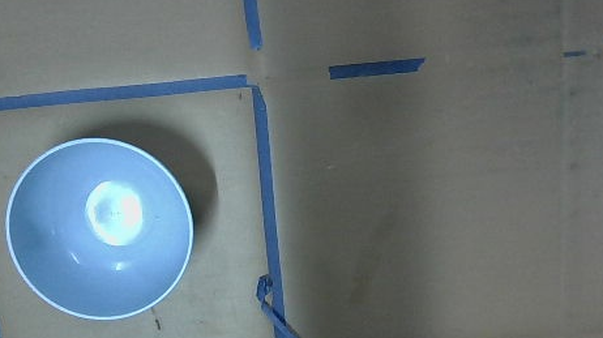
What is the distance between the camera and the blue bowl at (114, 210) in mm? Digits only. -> 490
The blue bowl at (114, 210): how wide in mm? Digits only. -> 136
